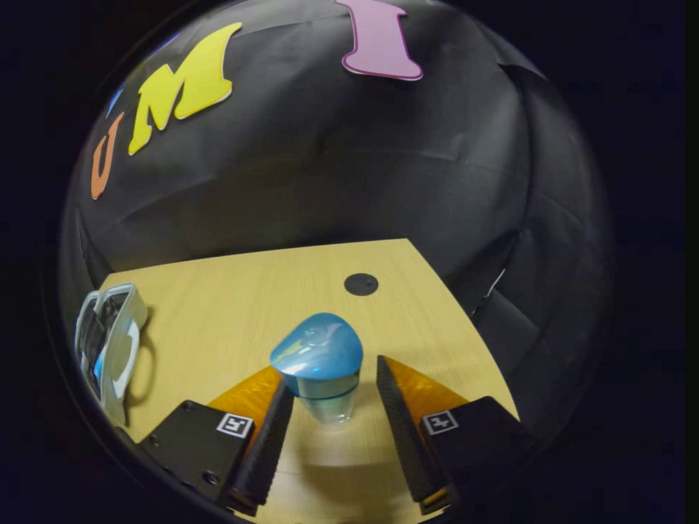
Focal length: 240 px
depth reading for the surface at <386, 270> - 412 millimeters
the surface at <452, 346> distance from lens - 260 millimeters
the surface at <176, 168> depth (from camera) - 341 millimeters
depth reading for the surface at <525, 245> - 547 millimeters
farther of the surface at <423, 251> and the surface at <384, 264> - the surface at <423, 251>
